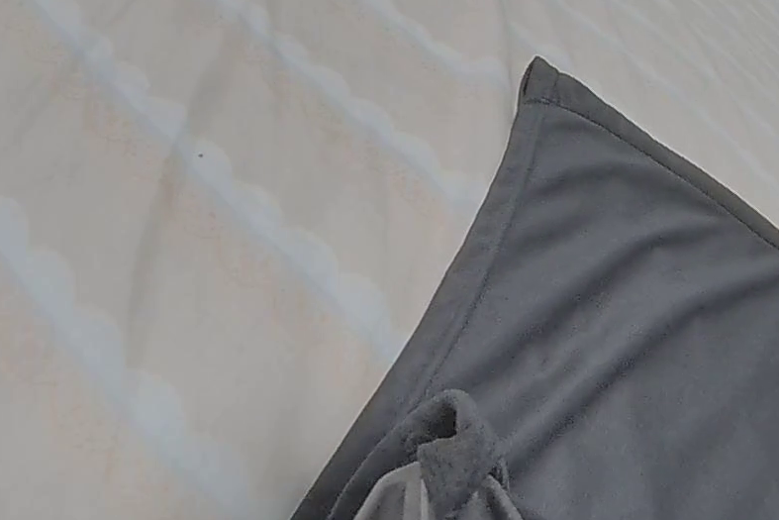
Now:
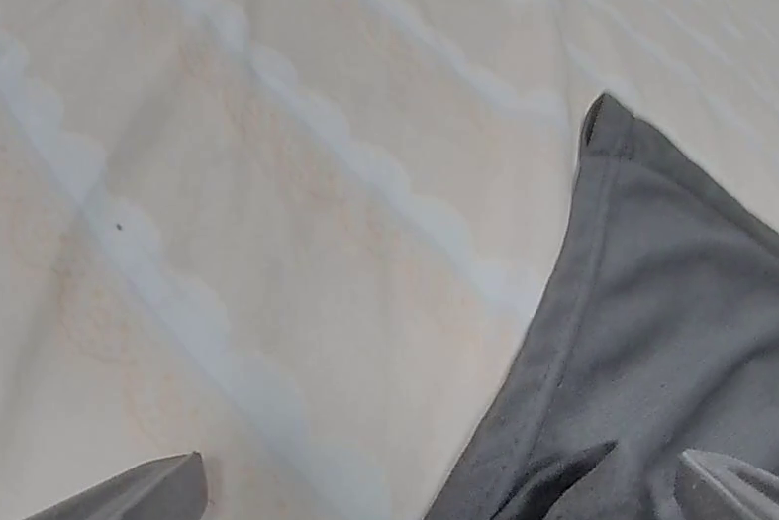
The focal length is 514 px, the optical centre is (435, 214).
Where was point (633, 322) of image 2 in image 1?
[557, 214]
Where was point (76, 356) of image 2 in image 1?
[183, 233]
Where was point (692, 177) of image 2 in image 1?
[607, 116]
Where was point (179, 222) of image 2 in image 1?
[241, 151]
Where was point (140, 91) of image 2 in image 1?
[201, 68]
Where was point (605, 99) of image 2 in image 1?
[537, 62]
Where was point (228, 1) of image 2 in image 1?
[252, 1]
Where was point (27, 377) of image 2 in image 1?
[151, 248]
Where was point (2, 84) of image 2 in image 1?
[99, 65]
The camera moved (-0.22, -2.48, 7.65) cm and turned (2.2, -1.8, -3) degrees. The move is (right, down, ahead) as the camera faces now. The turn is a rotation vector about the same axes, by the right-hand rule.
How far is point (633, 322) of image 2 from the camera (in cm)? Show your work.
Match in image 1: (557, 214)
Lens distortion: too large to triangulate
Depth ≈ 17.2 cm
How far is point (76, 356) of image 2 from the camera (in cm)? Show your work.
Match in image 1: (183, 233)
Lens distortion: too large to triangulate
Depth ≈ 10.7 cm
